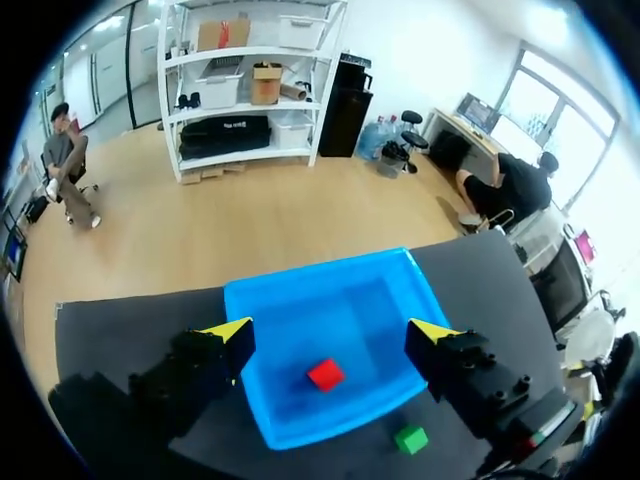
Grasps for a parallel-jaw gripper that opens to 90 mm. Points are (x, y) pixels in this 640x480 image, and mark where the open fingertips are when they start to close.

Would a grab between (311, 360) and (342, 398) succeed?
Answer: No

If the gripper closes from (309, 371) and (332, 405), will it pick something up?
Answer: No

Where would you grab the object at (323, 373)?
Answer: [[304, 388], [340, 362]]

